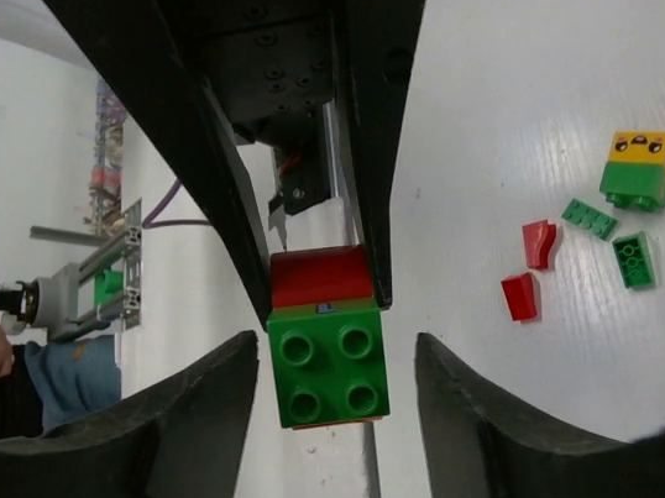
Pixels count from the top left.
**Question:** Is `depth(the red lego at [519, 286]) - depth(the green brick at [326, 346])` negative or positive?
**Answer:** positive

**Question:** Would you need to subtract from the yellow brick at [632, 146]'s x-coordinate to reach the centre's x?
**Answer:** yes

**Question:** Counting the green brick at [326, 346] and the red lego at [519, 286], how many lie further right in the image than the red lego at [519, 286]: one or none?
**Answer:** none

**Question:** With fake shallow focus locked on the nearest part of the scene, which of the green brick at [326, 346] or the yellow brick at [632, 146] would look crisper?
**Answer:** the green brick

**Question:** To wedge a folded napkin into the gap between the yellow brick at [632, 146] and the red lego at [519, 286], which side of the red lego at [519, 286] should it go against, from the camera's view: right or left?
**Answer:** right

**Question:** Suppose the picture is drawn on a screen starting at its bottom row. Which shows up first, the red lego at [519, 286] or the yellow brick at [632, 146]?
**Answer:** the red lego

